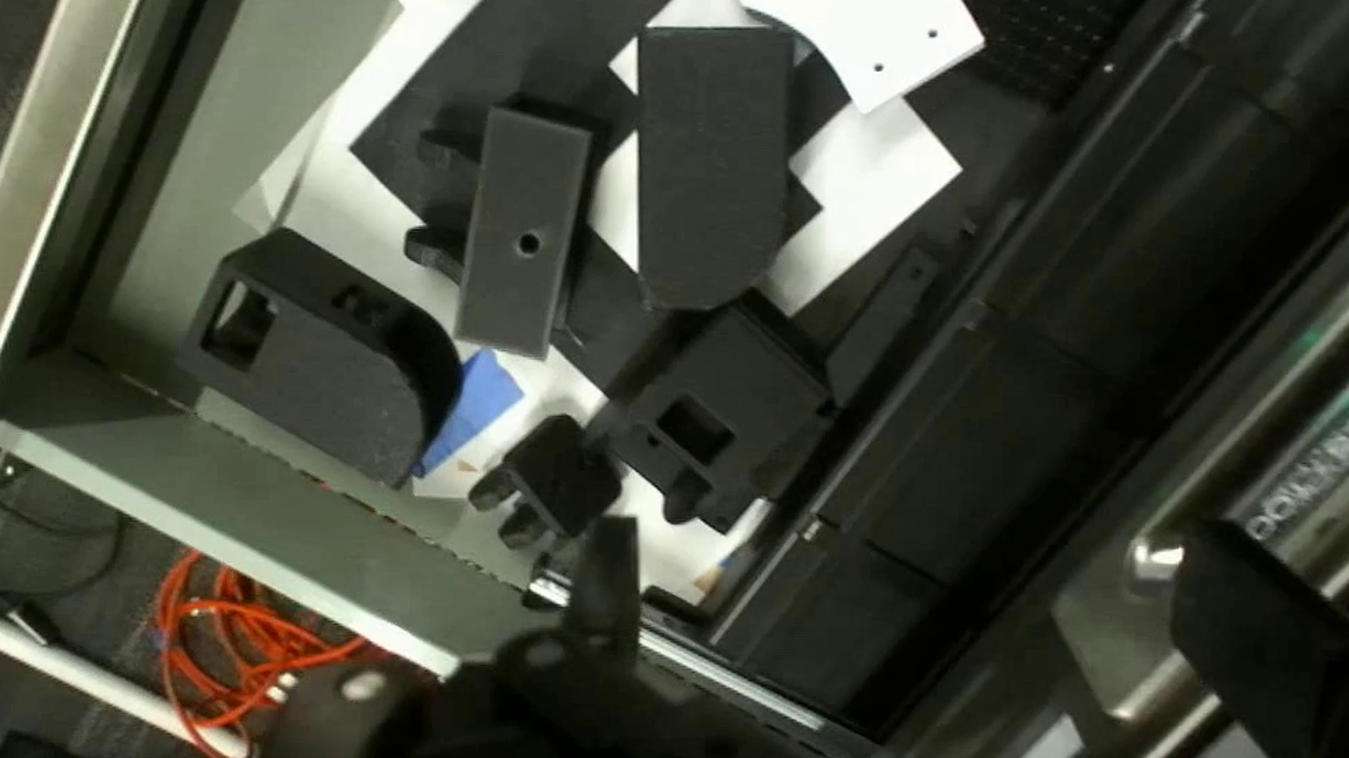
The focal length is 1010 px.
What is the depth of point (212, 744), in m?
1.251
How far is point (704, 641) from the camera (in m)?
0.373
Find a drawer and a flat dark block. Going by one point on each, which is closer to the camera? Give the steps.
Drawer: at (223, 490), depth ~ 35.1 cm
Flat dark block: at (518, 209), depth ~ 30.8 cm
Depths: 30.8 < 35.1
Closer: flat dark block
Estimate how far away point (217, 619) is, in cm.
121.0
